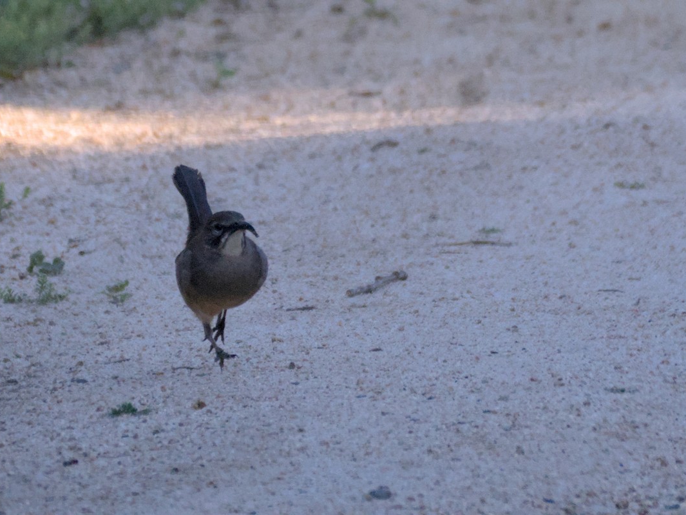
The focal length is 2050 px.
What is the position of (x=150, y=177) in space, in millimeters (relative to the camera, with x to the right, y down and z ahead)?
(-1389, -576, 14786)

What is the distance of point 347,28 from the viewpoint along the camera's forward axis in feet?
74.9

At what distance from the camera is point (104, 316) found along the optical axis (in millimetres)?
10841

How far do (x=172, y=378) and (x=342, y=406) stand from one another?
1.28m

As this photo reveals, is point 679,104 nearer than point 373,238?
No

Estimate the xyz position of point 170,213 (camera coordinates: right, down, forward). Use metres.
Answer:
(-1.16, -0.29, 13.74)

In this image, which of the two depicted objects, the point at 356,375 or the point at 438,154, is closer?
the point at 356,375

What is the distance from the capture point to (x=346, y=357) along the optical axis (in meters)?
9.42

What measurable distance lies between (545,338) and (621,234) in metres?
3.04

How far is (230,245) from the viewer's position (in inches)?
362

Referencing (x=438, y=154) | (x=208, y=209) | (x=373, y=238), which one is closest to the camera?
(x=208, y=209)

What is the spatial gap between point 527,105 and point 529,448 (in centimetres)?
1018

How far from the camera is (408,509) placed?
21.5 ft

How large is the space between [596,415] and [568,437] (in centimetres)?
40

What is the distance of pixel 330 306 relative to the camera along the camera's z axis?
432 inches

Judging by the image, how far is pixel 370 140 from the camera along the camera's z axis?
52.2 ft

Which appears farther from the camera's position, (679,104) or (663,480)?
(679,104)

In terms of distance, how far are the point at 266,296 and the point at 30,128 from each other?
213 inches

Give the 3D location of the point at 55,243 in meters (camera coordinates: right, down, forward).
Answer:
(-1.78, -0.08, 12.67)

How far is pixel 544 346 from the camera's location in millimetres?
9391

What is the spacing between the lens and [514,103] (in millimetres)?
17466

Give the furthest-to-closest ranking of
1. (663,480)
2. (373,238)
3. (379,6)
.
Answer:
(379,6) → (373,238) → (663,480)

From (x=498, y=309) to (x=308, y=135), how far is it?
6.11 metres
